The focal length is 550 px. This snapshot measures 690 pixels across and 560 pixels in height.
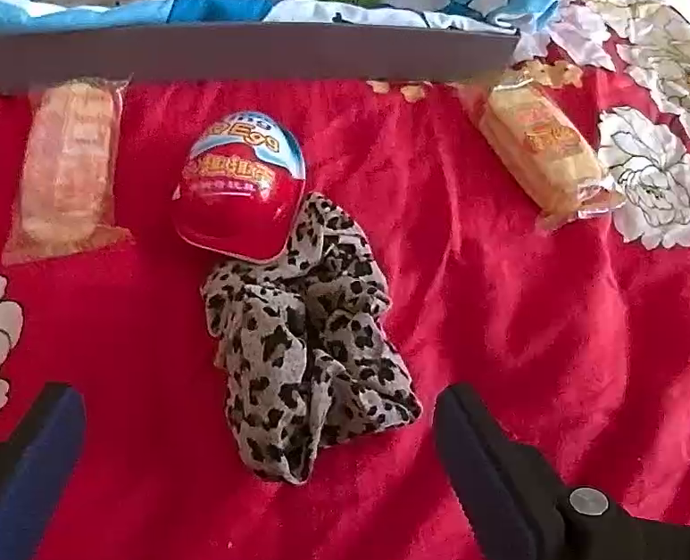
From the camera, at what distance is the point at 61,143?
0.677 feet

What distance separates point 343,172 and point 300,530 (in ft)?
0.513

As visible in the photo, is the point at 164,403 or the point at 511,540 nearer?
the point at 511,540

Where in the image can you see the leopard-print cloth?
[305,346]

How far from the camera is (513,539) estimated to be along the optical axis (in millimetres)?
77

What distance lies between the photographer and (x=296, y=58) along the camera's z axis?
272 millimetres

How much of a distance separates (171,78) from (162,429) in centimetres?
18.1

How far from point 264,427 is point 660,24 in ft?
1.584

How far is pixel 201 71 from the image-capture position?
264mm

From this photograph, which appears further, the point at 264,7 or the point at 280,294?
the point at 264,7

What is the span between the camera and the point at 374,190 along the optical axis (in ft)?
0.807

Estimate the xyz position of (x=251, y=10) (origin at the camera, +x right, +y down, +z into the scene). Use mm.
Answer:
(-44, -134, 247)

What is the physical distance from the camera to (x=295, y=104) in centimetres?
27.1

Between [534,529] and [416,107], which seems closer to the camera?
[534,529]

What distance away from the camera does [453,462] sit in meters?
0.107

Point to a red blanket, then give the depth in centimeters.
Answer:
[185, 524], 15.8 centimeters

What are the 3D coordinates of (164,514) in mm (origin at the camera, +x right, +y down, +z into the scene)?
(-55, 76, 159)

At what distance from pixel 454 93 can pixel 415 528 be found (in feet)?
0.758

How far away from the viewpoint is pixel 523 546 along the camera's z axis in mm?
74
